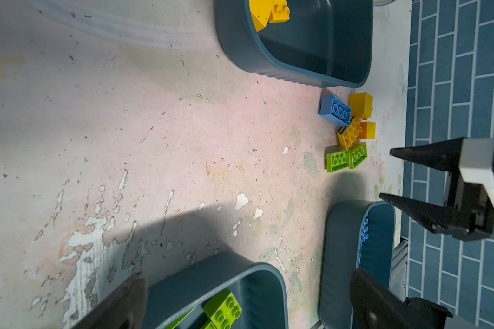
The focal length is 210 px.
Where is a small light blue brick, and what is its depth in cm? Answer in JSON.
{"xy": [334, 110], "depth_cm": 35.9}
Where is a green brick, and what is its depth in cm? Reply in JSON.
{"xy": [222, 308], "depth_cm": 23.5}
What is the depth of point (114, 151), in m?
0.182
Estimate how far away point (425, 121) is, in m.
0.690
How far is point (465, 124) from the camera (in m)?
0.622
